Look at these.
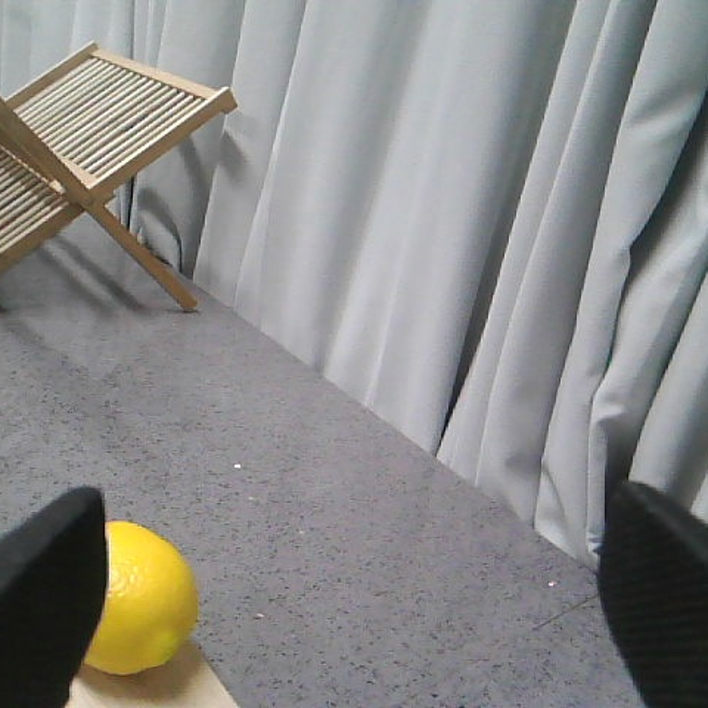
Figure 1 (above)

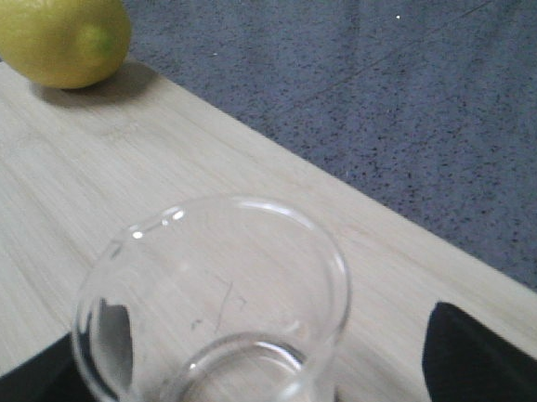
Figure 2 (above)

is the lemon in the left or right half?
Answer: left
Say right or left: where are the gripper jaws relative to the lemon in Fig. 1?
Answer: right
